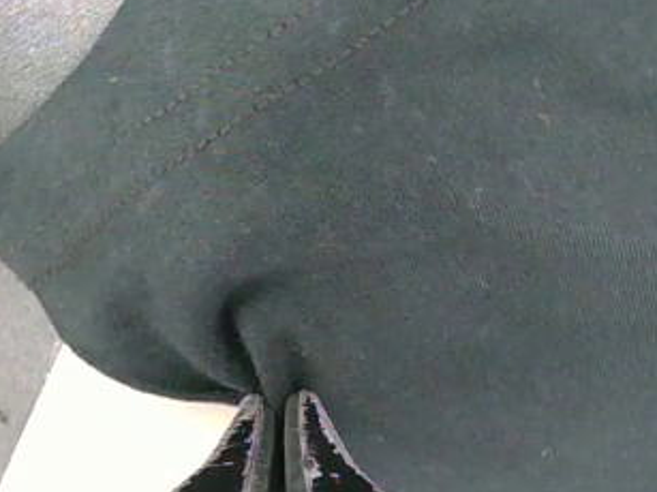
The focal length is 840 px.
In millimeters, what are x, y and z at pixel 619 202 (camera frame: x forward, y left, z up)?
(131, -45, 7)

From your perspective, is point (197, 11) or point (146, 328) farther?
point (146, 328)

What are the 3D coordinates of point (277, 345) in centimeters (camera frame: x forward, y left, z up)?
(14.0, 0.9, -1.7)

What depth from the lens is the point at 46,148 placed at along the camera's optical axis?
0.13 metres

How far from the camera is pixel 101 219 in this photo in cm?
12.9

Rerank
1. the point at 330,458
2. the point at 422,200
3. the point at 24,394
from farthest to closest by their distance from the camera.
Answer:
the point at 24,394 → the point at 422,200 → the point at 330,458

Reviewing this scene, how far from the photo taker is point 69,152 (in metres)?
0.13

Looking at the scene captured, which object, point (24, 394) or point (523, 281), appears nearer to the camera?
point (523, 281)

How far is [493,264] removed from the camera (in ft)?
0.44

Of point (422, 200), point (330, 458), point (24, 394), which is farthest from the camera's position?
point (24, 394)

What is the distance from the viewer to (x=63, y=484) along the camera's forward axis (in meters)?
0.17

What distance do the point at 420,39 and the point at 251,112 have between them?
0.085 feet

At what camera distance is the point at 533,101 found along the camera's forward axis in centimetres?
12.4

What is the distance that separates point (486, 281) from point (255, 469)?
5.3cm

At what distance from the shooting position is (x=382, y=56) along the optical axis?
0.12 metres

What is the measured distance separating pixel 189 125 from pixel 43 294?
0.132 ft

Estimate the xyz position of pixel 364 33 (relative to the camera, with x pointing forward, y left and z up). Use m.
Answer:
(0.118, -0.005, 0.029)

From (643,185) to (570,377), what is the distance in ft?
0.12

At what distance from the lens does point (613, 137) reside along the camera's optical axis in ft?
0.41

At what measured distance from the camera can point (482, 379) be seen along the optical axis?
0.480 feet
